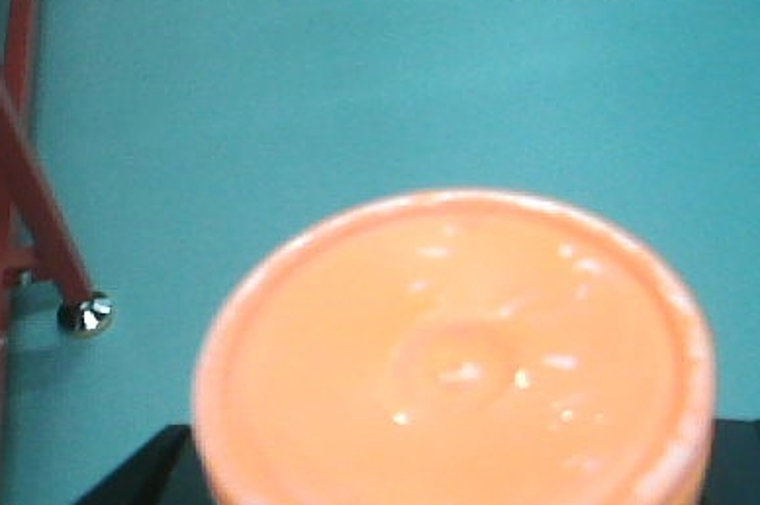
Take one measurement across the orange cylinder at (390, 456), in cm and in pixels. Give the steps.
Real span ≈ 4.9 cm
Edges: (200, 456), (708, 456)
Span in the image = 708 − 200 = 508 px
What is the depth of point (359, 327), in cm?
11.0
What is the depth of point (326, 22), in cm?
199.2
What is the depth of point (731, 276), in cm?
149.7
